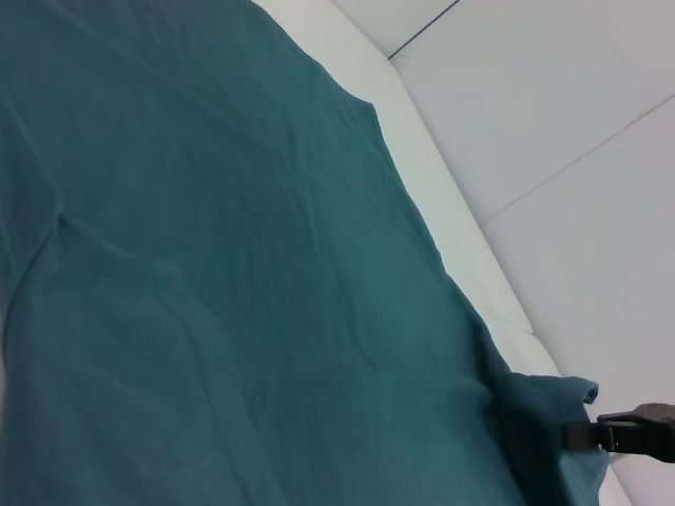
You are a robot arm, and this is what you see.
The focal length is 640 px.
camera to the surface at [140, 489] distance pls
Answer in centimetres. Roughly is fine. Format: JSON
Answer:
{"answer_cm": 22}
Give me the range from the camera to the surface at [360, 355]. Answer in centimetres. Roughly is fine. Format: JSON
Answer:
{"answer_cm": 41}
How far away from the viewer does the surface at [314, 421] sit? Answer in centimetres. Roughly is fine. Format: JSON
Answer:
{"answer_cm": 33}
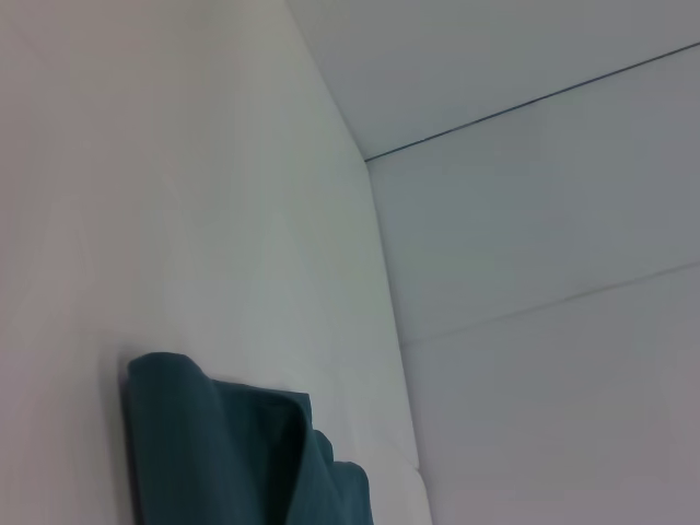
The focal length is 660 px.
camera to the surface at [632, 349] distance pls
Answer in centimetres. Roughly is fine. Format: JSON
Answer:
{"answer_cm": 88}
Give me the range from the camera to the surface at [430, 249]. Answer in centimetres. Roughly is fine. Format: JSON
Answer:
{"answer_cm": 108}
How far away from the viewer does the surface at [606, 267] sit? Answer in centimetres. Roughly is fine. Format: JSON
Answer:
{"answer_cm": 95}
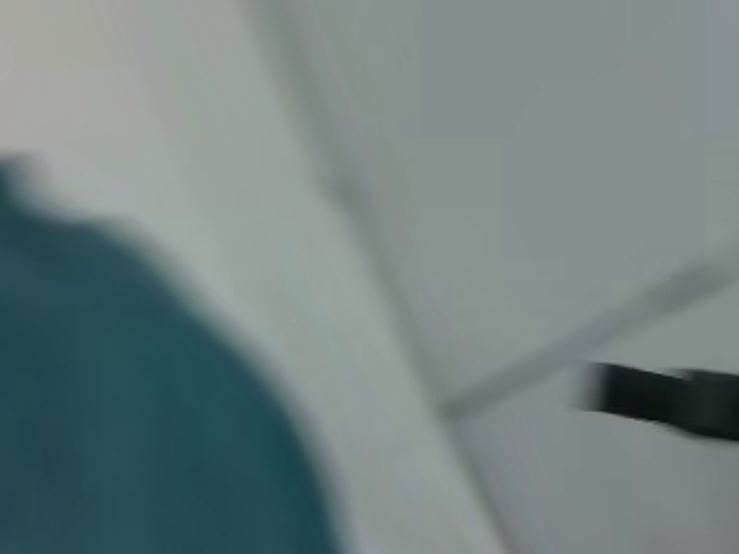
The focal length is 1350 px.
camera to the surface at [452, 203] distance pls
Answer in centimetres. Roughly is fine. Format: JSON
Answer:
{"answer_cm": 92}
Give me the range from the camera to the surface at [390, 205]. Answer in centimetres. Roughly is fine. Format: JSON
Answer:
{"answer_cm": 94}
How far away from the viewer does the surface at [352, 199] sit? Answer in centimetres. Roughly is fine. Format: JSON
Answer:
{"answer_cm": 95}
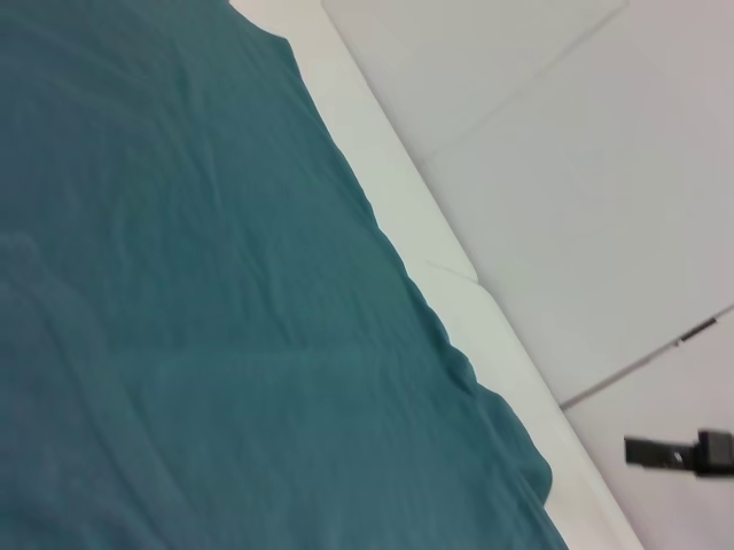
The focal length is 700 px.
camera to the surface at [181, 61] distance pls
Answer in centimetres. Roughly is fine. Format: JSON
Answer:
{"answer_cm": 52}
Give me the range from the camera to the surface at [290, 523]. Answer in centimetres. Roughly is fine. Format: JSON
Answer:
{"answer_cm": 31}
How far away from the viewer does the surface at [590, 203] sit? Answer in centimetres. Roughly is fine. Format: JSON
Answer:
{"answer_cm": 85}
